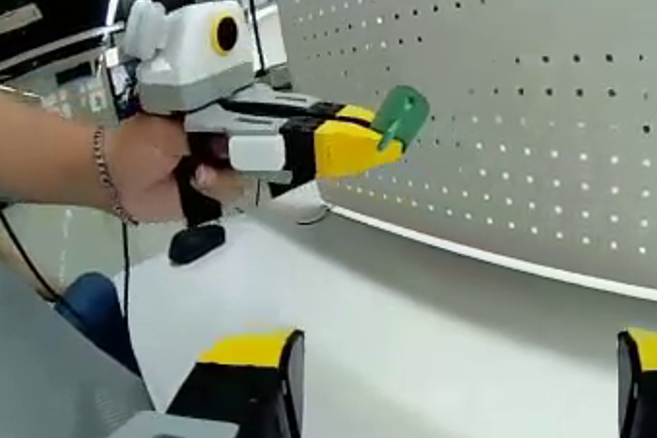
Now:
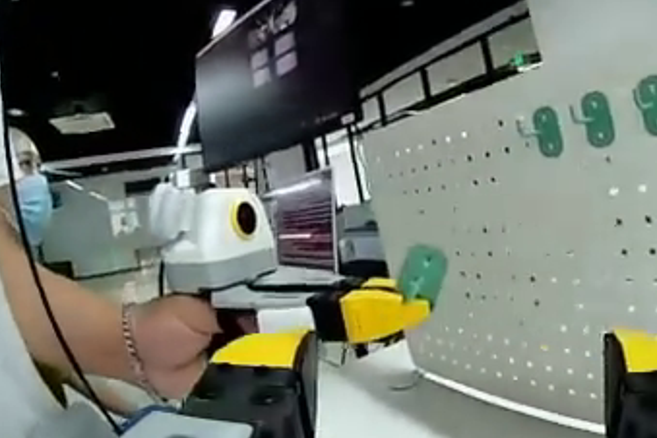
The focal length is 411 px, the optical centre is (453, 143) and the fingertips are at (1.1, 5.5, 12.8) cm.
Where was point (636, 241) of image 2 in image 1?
[533, 79]
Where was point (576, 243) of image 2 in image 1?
[473, 75]
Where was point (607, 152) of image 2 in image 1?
out of view
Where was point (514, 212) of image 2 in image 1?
[411, 25]
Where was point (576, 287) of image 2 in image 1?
[474, 126]
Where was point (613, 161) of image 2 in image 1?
out of view
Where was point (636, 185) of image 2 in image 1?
out of view
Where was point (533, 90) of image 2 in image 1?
out of view
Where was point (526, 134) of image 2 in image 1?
out of view
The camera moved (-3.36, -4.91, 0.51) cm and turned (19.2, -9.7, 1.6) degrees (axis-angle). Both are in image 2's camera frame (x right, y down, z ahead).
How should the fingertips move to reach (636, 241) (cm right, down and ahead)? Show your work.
In image 1: (533, 79)
Lens distortion: too large to triangulate
Estimated depth ≈ 29.9 cm
Right of the camera ≈ 14.6 cm
Down from the camera ≈ 7.9 cm
Offset = (right, down, depth) - fingertips = (14.6, 7.9, 29.9) - (1.1, 5.5, 12.8) = (13.5, 2.4, 17.1) cm
Would closing now pinch that exact spot? no
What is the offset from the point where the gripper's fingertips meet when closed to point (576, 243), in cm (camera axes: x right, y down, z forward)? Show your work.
In image 1: (473, 75)
Lens distortion: too large to triangulate
Estimated depth ≈ 34.1 cm
Right of the camera ≈ 10.8 cm
Down from the camera ≈ 8.8 cm
Offset = (right, down, depth) - fingertips = (10.8, 8.8, 34.1) - (1.1, 5.5, 12.8) = (9.7, 3.3, 21.3) cm
Would closing now pinch that exact spot? no
